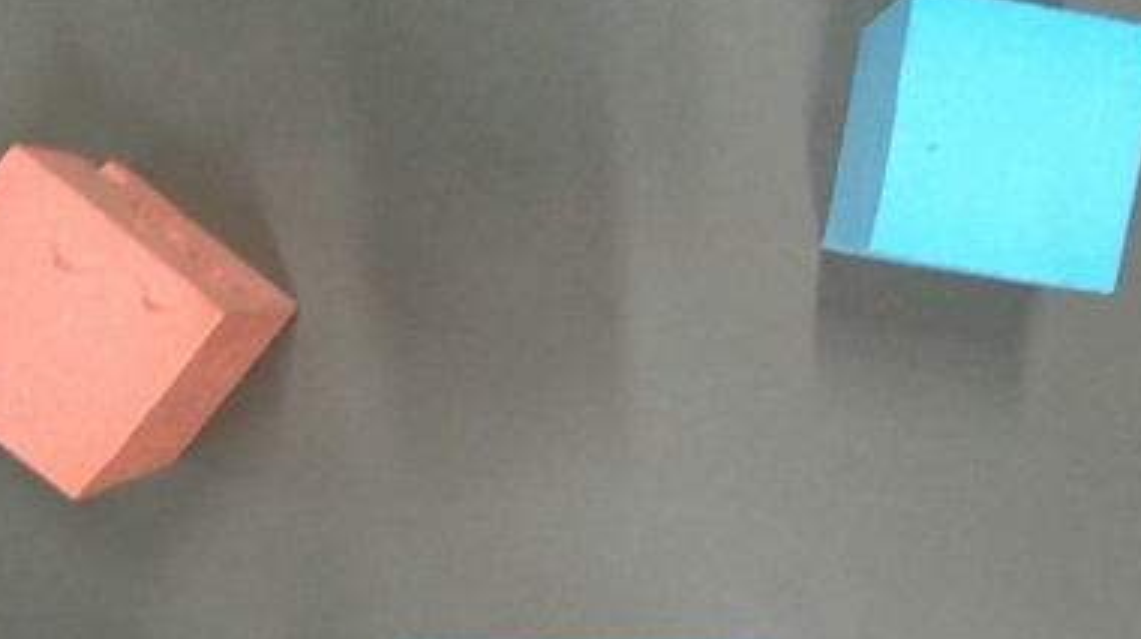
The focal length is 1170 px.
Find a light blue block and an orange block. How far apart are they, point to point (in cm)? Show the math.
Light blue block: pixel (998, 112), depth ≈ 26.7 cm
Orange block: pixel (76, 319), depth ≈ 26.8 cm
Gap in the image plane ≈ 21.8 cm
Depth gap = 26.8 − 26.7 = 0.1 cm
Distance = √(gap in the image plane² + depth gap²) = √(21.8² + 0.1²) = 21.8 cm
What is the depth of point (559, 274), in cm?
32.9
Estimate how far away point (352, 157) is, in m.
0.32
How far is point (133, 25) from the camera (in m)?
0.32
